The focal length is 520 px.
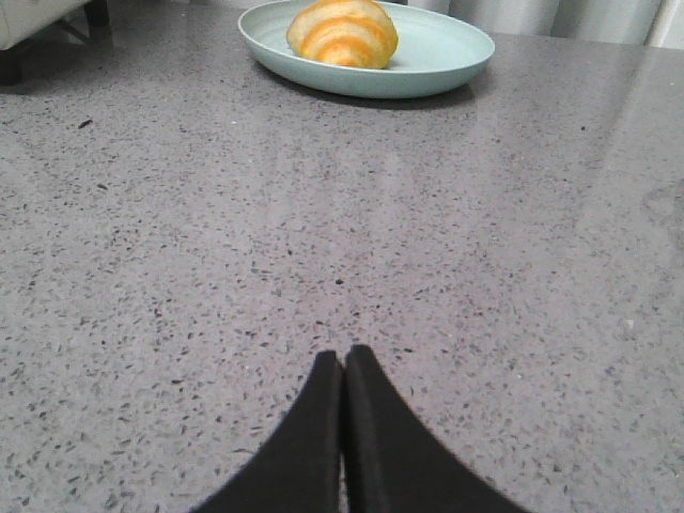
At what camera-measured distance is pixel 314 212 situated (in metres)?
0.26

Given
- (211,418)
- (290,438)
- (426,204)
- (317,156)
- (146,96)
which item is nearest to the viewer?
(290,438)

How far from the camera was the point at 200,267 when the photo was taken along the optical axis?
0.21 meters

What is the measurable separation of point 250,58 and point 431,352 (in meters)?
0.32

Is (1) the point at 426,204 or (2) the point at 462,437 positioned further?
(1) the point at 426,204

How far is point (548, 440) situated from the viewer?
0.17m

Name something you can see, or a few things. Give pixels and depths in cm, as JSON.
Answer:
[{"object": "plate", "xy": [449, 53], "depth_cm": 45.1}]

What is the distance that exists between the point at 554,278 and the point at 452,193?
7.4 cm

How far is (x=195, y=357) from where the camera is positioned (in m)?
0.18

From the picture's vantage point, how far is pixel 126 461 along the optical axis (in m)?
0.15

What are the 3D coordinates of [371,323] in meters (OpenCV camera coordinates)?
(0.010, 0.030, 0.199)

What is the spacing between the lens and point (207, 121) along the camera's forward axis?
0.33 meters

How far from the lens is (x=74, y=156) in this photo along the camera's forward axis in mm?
277

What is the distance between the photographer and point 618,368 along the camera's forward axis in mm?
193

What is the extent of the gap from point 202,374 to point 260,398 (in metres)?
0.02

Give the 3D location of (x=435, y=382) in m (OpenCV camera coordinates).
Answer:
(0.031, 0.047, 0.180)

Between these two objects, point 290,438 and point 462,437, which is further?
point 462,437

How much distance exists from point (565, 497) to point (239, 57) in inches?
15.21
